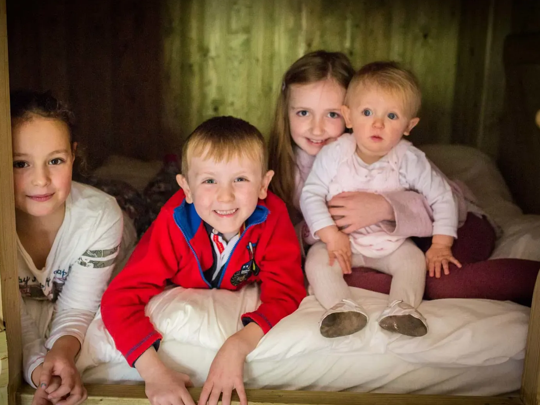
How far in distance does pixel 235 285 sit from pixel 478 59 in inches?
63.0

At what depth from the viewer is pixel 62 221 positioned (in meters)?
1.29

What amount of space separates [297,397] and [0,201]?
709 mm

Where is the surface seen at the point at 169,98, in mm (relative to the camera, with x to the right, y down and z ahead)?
(-412, -423, 2279)

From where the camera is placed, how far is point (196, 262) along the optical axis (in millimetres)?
1288

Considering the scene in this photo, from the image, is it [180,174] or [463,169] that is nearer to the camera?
[180,174]

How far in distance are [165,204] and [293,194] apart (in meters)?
0.46

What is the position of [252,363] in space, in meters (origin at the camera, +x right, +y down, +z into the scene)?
(-0.04, 0.34, 1.20)

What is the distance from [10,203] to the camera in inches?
41.6

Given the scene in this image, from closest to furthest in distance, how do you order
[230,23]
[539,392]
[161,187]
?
[539,392]
[161,187]
[230,23]

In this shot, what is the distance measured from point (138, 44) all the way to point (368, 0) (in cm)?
95

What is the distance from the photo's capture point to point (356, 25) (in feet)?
7.61

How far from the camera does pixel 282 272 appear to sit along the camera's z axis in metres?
1.31

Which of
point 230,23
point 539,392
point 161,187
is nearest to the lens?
point 539,392

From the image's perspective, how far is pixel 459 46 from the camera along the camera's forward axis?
93.8 inches

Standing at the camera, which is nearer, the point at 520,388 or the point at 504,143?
the point at 520,388

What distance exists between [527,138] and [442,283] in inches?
40.3

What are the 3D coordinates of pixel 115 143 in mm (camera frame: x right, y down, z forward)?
(-637, -243, 2295)

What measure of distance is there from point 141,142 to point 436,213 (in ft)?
4.29

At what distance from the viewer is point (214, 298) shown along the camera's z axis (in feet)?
4.23

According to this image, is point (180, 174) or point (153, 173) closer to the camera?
point (180, 174)

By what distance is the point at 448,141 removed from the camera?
8.11 ft

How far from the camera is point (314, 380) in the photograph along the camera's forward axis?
1.24 m
